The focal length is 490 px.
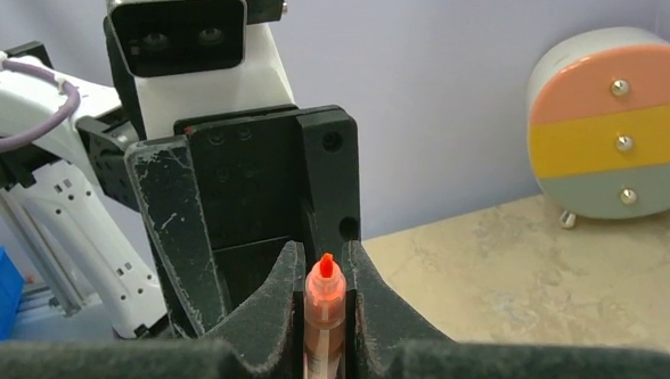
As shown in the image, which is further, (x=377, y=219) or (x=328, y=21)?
(x=377, y=219)

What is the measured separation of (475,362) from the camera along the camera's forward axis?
0.034 m

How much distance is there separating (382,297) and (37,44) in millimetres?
480

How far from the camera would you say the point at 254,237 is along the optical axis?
0.198 metres

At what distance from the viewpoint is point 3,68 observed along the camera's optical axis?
413 mm

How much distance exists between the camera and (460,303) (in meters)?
0.656

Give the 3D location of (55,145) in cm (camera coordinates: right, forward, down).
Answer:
(-21.2, 37.0, -3.4)

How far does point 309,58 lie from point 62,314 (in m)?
0.604

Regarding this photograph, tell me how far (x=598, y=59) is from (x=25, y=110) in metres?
0.621

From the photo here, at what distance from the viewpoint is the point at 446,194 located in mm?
871

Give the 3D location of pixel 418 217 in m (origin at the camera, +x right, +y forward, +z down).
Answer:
(0.151, 0.890, 0.052)

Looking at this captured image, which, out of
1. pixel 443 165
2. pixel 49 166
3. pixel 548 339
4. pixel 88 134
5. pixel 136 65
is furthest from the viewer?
pixel 443 165

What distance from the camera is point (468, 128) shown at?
2.698 feet

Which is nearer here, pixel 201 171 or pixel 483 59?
pixel 201 171

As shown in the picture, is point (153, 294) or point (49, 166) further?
point (153, 294)

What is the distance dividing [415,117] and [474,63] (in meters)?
0.124

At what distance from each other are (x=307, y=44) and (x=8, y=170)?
445mm

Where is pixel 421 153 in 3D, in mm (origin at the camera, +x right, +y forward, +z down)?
(145, 837, -61)

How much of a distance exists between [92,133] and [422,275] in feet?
1.730

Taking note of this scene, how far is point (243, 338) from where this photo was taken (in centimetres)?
7.6

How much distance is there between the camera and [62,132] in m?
0.346

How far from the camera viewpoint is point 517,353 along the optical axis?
34 mm

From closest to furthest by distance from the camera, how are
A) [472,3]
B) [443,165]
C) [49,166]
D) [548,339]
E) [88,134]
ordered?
[88,134] < [49,166] < [548,339] < [472,3] < [443,165]
